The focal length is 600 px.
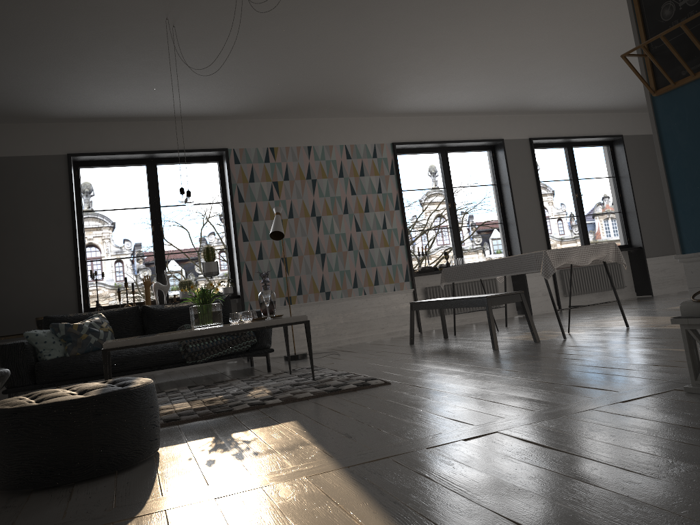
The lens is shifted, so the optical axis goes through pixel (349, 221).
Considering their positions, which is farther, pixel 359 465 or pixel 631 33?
pixel 631 33

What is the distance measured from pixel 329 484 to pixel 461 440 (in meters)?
0.60

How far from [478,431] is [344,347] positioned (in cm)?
500

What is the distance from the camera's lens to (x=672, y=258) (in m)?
9.80

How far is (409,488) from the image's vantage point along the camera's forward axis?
6.08ft

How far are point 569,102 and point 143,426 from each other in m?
7.93

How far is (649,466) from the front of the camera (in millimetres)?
1772

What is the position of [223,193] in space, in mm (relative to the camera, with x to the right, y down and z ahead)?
(-1608, -347, 7670)

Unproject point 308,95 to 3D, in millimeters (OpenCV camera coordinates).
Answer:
(-487, -1482, 7124)

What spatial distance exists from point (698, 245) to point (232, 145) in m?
5.75

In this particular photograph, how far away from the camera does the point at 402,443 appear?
240 centimetres

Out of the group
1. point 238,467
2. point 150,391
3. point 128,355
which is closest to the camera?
point 238,467

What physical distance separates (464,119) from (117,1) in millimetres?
5525

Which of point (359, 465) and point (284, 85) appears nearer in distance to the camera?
point (359, 465)

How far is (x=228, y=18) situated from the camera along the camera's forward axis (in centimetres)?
501

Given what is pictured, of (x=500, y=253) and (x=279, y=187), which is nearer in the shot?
(x=279, y=187)

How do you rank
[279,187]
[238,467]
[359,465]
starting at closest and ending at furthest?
[359,465], [238,467], [279,187]

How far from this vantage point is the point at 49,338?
206 inches

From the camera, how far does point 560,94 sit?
844 cm

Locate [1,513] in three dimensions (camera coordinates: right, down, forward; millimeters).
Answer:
(-1245, 1046, 2162)

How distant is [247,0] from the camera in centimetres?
475

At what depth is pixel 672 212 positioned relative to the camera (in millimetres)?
3040

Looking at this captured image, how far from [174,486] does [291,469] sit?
432 mm
